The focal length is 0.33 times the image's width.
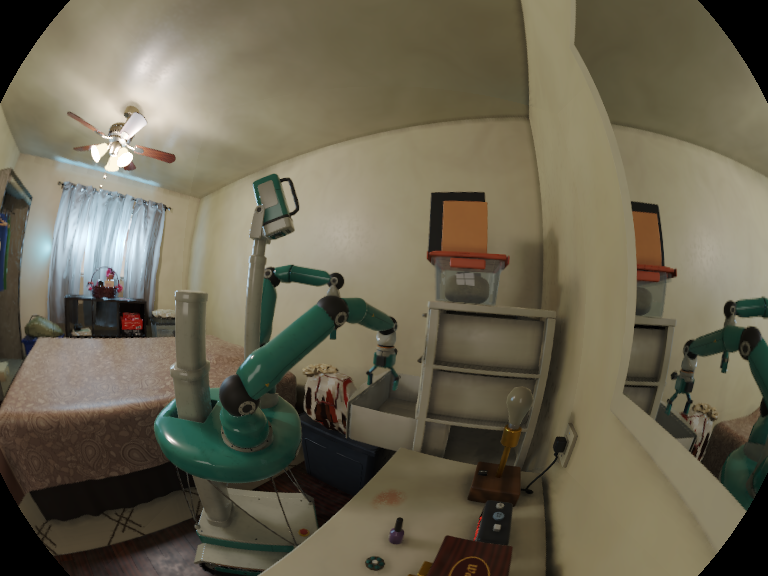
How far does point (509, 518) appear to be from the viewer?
0.301m

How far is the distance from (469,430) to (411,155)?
5.427 feet

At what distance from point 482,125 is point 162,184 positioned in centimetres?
383.2

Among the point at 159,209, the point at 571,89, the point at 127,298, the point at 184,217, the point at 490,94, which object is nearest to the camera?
the point at 571,89

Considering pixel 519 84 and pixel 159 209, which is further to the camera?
pixel 159 209

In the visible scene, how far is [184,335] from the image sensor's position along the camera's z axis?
59.9cm

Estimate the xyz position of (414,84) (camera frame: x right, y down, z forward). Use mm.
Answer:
(176, -1172, 1148)

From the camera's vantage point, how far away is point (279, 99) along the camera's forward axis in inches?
50.26

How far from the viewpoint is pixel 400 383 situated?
4.335 feet

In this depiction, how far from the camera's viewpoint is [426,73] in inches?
41.12

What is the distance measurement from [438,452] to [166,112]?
267.3cm

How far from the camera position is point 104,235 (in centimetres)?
176.2

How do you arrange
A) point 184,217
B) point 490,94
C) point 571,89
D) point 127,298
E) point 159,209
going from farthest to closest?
point 184,217
point 159,209
point 127,298
point 490,94
point 571,89

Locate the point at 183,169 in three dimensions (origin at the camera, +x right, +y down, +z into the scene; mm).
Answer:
(-2304, -1361, 2094)

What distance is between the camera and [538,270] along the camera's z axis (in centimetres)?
120.0

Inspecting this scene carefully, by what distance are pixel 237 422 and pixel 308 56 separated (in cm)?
161.6

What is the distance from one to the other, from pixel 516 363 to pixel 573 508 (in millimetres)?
486

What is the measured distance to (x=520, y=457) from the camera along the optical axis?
63.4cm

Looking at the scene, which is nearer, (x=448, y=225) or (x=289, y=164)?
(x=448, y=225)

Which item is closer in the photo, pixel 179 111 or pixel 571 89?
pixel 571 89

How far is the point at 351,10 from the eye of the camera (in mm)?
641

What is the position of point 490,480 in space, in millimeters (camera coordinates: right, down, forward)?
(250, 452, 448)

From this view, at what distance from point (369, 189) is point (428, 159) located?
459mm
